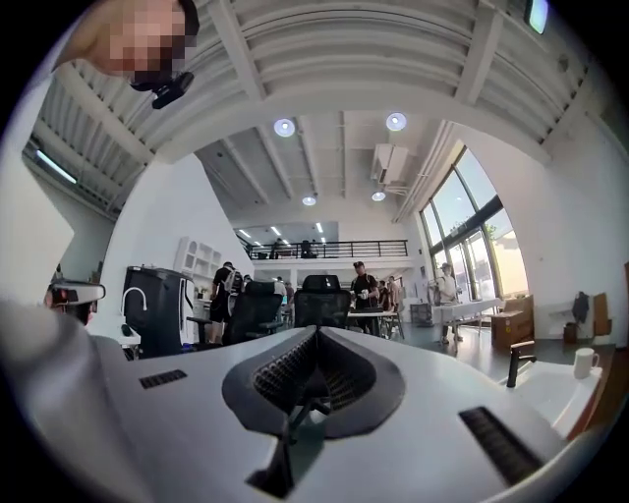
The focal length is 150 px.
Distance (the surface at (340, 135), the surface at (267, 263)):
598 centimetres
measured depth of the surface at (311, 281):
138 centimetres
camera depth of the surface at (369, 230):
663 centimetres
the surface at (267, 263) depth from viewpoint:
664 centimetres
